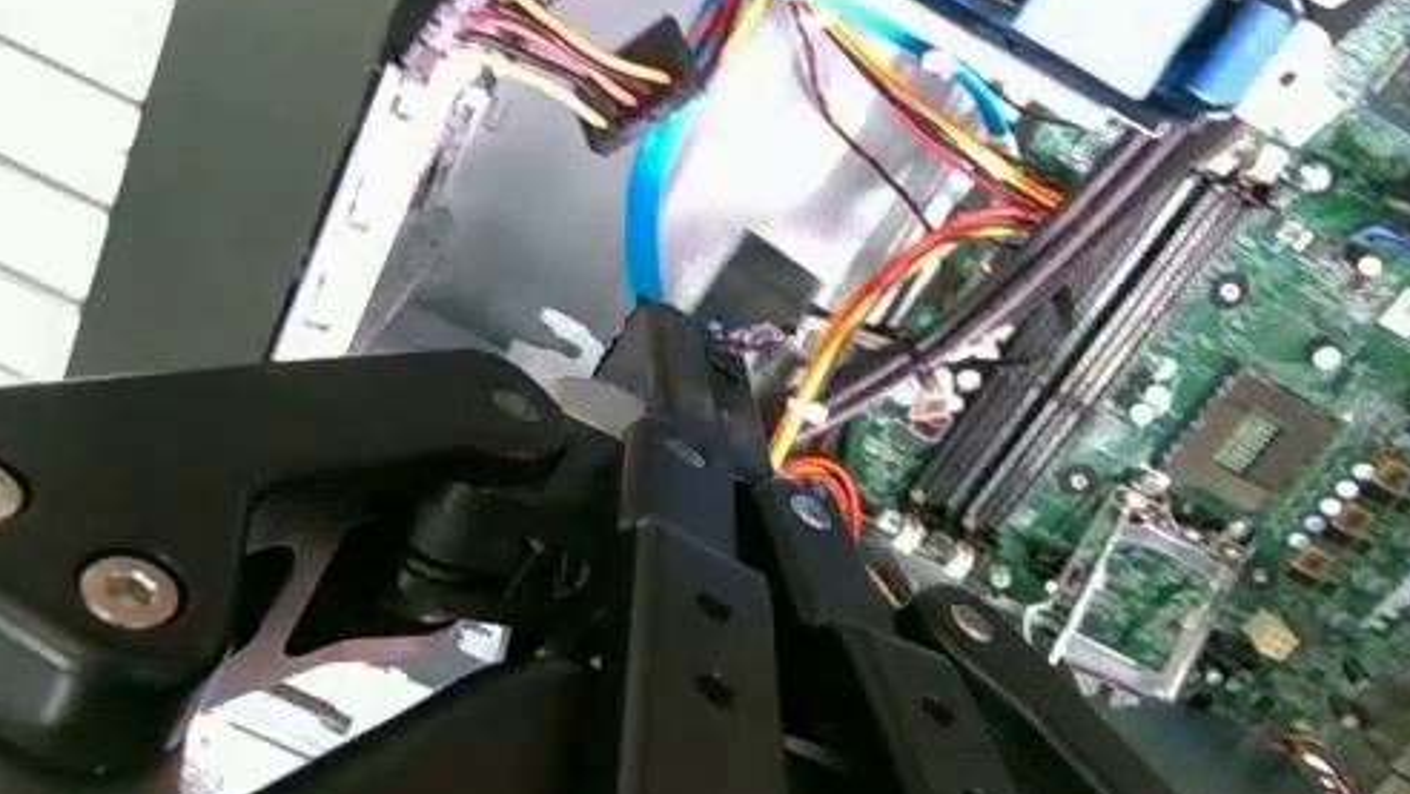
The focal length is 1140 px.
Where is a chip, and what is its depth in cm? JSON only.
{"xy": [1256, 439], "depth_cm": 36.4}
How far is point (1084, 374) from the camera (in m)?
0.357
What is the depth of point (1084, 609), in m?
0.378
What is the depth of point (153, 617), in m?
0.073
